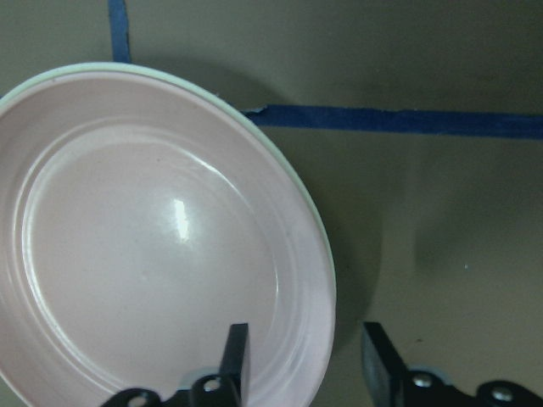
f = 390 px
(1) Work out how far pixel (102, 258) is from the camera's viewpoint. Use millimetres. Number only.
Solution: 219
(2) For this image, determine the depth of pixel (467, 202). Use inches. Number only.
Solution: 6.8
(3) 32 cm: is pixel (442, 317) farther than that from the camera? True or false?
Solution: False.
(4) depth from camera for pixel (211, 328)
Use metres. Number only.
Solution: 0.218
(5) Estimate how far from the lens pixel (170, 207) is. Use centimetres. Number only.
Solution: 20.0
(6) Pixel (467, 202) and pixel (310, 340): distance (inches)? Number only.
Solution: 3.8
